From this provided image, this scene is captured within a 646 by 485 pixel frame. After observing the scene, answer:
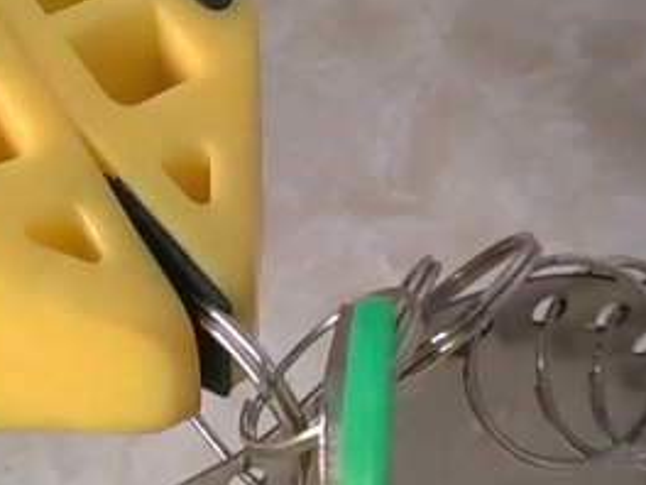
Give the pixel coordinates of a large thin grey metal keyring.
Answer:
(615, 375)

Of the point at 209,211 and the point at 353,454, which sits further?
the point at 209,211

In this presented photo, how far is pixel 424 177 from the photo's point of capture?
1.555ft

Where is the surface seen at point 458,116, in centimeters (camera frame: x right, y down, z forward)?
(7.0, -6.4, 49.0)

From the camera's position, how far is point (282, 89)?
0.549 m

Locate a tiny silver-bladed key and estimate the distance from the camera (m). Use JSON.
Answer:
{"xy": [365, 437], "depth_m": 0.063}

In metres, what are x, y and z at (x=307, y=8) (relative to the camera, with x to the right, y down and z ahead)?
(-0.009, -0.142, 0.586)

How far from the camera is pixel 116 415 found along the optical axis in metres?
0.092

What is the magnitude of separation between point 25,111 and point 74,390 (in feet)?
0.085

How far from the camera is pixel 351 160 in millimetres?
498

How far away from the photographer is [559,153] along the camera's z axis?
45.3cm

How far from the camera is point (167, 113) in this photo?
0.093 m

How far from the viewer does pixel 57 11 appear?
10.1 cm

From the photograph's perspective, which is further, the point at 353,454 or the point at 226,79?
the point at 226,79

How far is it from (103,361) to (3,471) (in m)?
0.399

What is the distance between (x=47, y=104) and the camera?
0.090m

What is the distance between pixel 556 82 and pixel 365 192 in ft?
0.365
